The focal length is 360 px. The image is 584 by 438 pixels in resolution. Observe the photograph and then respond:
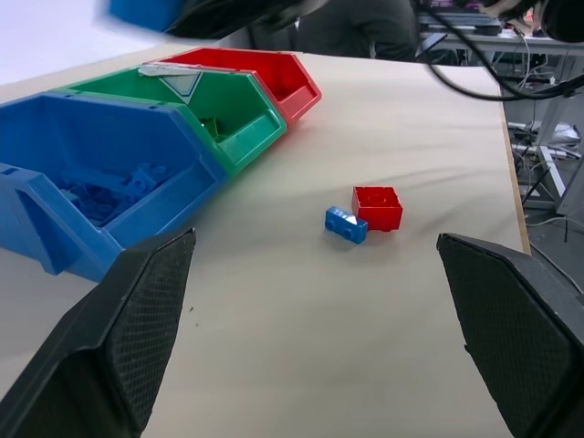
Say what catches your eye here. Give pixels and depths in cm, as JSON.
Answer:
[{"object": "blue bin", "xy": [55, 138], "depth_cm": 30.1}]

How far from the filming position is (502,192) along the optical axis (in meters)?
0.305

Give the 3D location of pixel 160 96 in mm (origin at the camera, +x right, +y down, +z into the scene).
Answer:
(-143, -136, 388)

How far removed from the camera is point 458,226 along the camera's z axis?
0.863 ft

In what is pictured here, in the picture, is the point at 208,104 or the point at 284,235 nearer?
the point at 284,235

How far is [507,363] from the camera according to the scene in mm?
70

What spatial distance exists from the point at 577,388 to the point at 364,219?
7.80 inches

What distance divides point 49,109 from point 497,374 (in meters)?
0.347

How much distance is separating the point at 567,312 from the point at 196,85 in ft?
1.256

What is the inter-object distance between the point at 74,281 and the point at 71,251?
2.7 centimetres

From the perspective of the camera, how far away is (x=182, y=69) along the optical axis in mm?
373

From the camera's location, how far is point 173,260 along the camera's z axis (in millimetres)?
85

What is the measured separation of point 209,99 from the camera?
1.240 feet

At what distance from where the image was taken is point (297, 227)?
0.265 meters

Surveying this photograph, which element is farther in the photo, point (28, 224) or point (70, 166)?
point (70, 166)

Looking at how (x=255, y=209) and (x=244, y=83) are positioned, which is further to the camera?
(x=244, y=83)

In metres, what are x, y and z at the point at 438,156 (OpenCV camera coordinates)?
(0.150, -0.066, 0.364)

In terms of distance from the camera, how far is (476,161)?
1.161 ft
